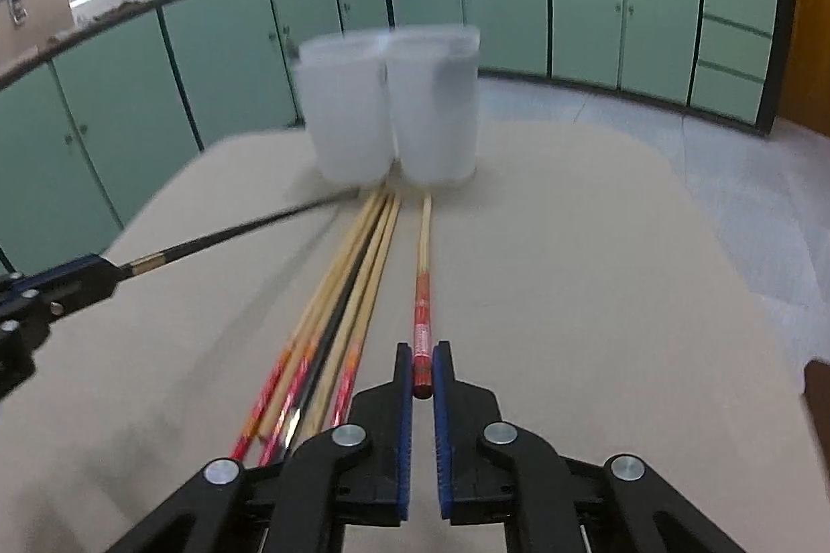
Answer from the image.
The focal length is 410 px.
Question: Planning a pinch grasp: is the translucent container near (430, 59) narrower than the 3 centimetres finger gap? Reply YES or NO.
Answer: NO.

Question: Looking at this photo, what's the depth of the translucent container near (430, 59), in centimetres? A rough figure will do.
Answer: 27 centimetres.

